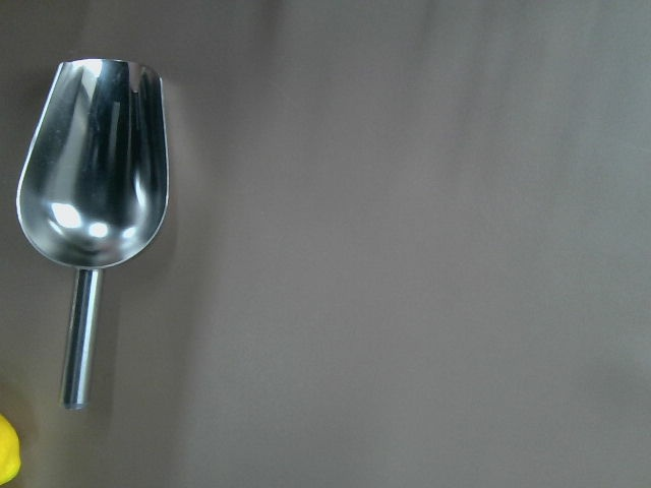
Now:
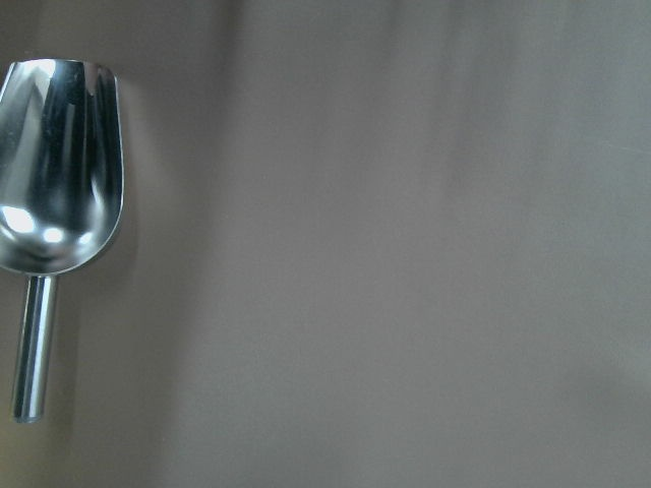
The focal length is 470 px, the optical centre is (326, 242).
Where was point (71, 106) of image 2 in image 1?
[117, 104]
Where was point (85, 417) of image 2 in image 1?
[125, 404]
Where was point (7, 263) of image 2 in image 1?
[56, 257]
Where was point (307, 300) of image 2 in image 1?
[339, 294]
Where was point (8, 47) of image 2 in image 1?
[55, 47]
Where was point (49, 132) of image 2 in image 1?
[96, 129]
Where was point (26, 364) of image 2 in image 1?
[74, 353]
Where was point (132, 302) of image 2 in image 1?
[171, 294]
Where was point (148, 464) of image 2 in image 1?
[184, 449]
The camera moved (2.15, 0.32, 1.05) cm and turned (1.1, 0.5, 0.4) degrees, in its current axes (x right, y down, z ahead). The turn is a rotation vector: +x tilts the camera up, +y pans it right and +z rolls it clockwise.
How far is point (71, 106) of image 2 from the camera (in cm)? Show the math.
Match in image 1: (117, 104)
Lens distortion: small
Without the rotation = (117, 104) rotated by (-1.1, -0.5, -0.4) degrees = (112, 115)
Parallax in x = 112 - 71 = 41 px
Pixels from centre = 112 - 326 = -214 px
Depth = (focal length × move right - pixels from centre × move ahead) / parallax = (470 × 2.15 - (-214) × 1.05) / 41 = (1010.5 - (-224.7)) / 41 = 1235.2 / 41 = 30.1 cm
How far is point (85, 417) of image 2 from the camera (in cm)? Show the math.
Match in image 1: (125, 404)
Lens distortion: small
Without the rotation = (125, 404) rotated by (-1.1, -0.5, -0.4) degrees = (120, 416)
Parallax in x = 120 - 85 = 35 px
Pixels from centre = 120 - 326 = -206 px
Depth = (focal length × move right - pixels from centre × move ahead) / parallax = (470 × 2.15 - (-206) × 1.05) / 35 = (1010.5 - (-216.3)) / 35 = 1226.8 / 35 = 35.1 cm
